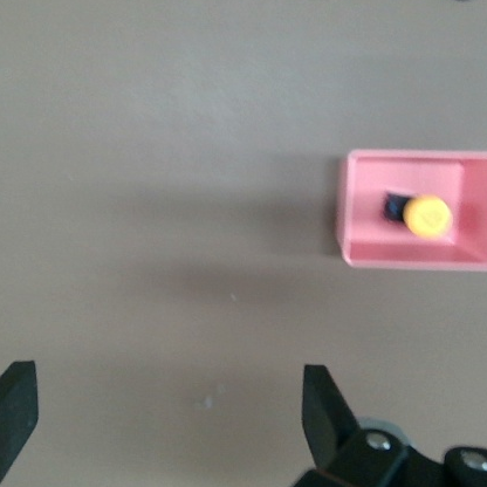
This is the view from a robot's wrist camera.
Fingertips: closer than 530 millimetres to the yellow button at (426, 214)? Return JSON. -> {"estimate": true}
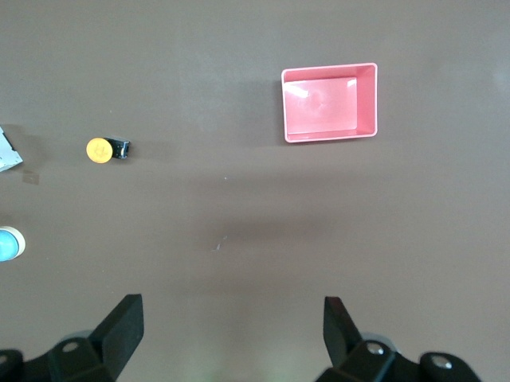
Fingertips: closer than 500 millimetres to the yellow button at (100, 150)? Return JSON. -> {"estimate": true}
